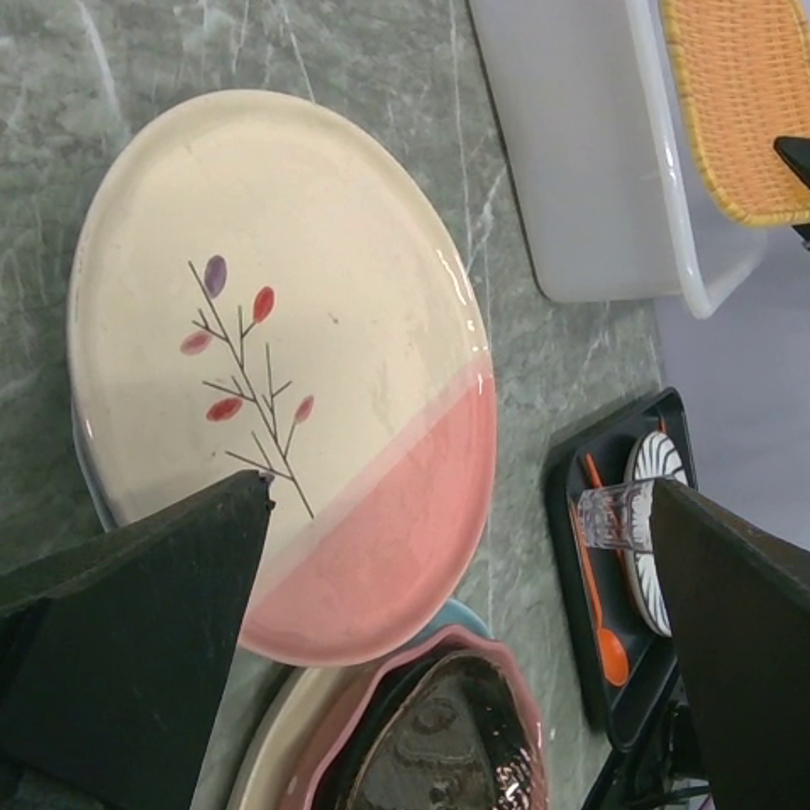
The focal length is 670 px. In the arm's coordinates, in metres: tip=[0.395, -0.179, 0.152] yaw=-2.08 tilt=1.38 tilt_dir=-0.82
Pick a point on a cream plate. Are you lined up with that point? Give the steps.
Cream plate: pixel (273, 312)
Going straight down, the gripper lands at: (209, 520)
Gap right in the image ≈ 0.013 m
Gap up in the image ≈ 0.074 m
Image right, in the arm's axes = (cos(yaw), sin(yaw)) = (cos(-2.08), sin(-2.08)) = (-0.487, -0.873)
Image up, in the arm's axes = (-sin(yaw), cos(yaw)) = (0.873, -0.487)
Move = gap right × image right + gap up × image up = 0.013 × (-0.487, -0.873) + 0.074 × (0.873, -0.487) = (0.058, -0.047) m
Goal = tip + move = (0.395, -0.179) + (0.058, -0.047) = (0.453, -0.226) m
Length of the move = √(0.058² + (-0.047)²) = 0.075 m
Lined up (within 0.02 m)? 0.075 ≥ 0.02, so no
